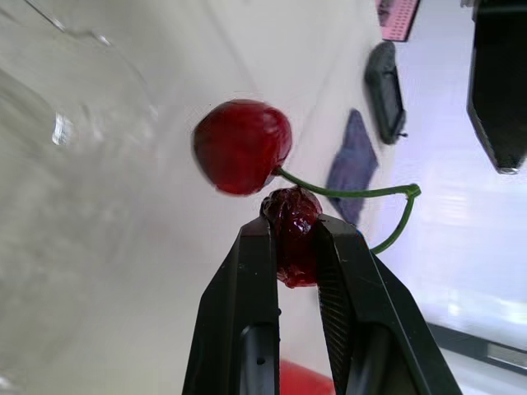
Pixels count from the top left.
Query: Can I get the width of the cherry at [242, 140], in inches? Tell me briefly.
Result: The cherry at [242, 140] has a width of 1.2 inches.
